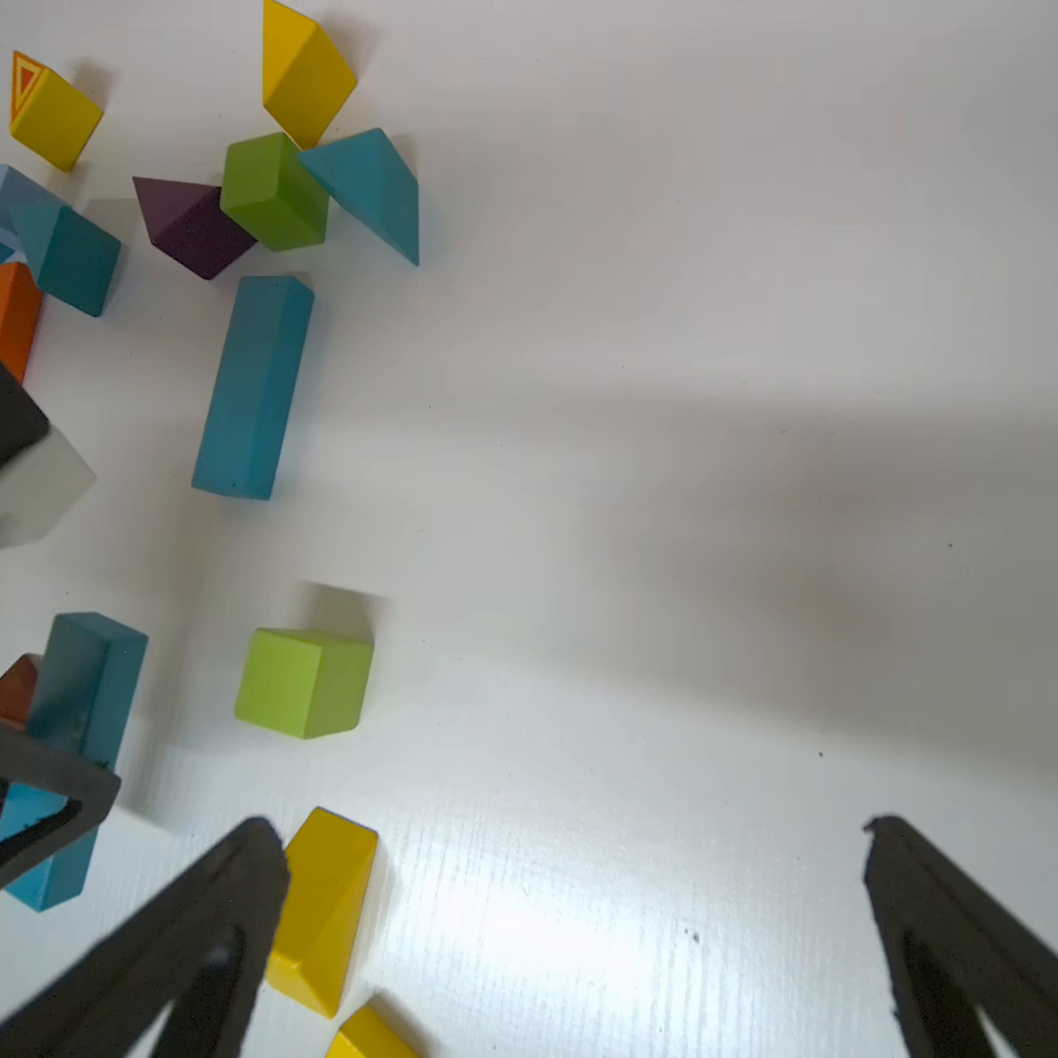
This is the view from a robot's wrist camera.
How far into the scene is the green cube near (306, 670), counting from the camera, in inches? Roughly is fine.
8

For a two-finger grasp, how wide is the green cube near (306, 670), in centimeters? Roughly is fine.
4

